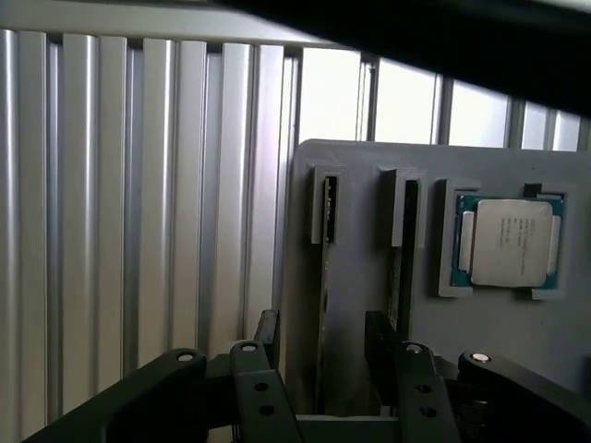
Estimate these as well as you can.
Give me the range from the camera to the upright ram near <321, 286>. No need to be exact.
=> 18 cm
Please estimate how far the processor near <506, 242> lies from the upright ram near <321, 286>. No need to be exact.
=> 9 cm
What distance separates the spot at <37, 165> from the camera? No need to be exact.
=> 18 cm
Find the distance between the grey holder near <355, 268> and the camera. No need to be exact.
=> 19 cm
